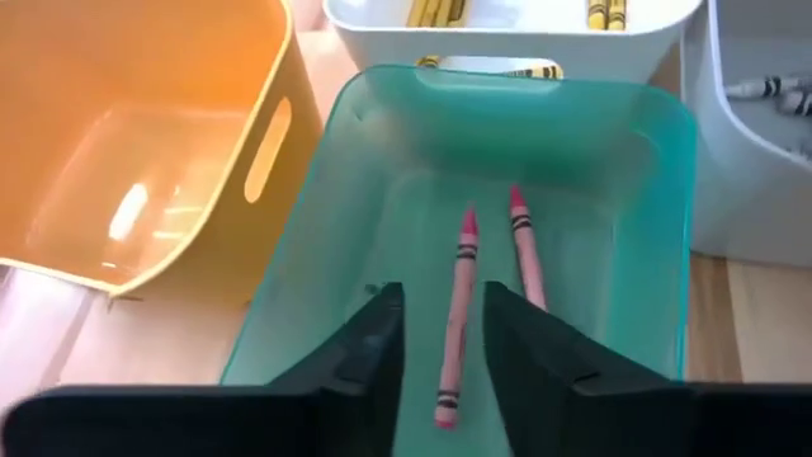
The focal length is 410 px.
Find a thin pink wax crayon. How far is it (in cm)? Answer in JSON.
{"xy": [470, 235], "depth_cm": 19.8}
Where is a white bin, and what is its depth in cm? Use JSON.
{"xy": [539, 37], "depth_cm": 14.0}
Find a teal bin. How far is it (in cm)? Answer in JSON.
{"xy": [440, 135], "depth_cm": 19.0}
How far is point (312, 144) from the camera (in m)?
0.200
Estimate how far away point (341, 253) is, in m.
0.194
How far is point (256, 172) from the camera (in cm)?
16.5
